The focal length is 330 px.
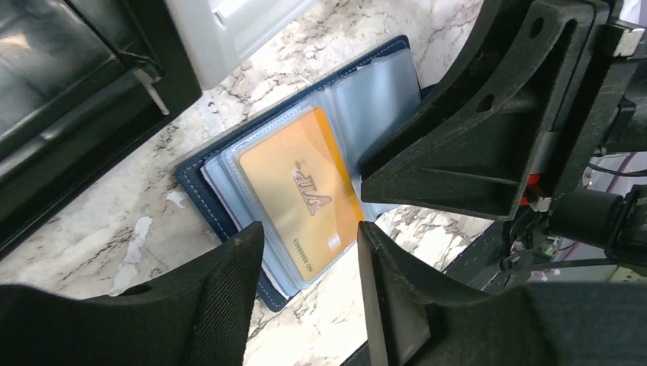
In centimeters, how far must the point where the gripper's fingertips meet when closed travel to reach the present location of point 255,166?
4.2

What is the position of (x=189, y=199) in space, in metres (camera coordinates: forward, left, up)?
(0.157, 0.065, -0.006)

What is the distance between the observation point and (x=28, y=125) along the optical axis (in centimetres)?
11.6

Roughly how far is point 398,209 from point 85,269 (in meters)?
0.191

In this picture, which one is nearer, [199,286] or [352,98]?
[199,286]

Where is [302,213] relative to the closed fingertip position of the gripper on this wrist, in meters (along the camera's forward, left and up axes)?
(0.033, 0.006, 0.004)

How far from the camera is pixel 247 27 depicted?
0.116 metres

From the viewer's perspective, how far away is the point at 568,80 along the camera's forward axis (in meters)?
0.132

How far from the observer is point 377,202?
0.617 feet

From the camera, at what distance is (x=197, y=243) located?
0.539ft

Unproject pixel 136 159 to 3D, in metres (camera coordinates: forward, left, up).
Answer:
(0.141, 0.082, 0.012)

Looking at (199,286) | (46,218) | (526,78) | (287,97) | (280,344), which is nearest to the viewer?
(199,286)

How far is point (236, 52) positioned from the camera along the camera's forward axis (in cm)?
11.9

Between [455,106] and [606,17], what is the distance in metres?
0.073

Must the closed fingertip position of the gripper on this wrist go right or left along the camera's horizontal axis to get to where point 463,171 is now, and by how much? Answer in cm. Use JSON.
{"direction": "right", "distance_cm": 7.7}

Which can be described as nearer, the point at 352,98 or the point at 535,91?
the point at 535,91

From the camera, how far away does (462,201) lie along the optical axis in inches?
7.11

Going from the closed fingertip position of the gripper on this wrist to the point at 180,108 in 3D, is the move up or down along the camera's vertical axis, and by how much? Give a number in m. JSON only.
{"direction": "up", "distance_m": 0.046}

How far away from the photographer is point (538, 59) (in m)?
0.127

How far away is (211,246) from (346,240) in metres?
0.080

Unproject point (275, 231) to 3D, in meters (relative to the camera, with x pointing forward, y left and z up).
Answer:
(0.175, 0.027, -0.023)

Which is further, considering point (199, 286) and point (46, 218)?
point (46, 218)

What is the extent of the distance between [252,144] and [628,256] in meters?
0.375

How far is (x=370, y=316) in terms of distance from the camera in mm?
110

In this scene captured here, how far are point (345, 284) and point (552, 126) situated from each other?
0.155 metres

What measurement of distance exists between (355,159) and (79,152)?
5.44 inches

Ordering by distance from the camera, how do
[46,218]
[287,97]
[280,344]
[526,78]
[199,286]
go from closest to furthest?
[199,286] → [46,218] → [526,78] → [287,97] → [280,344]
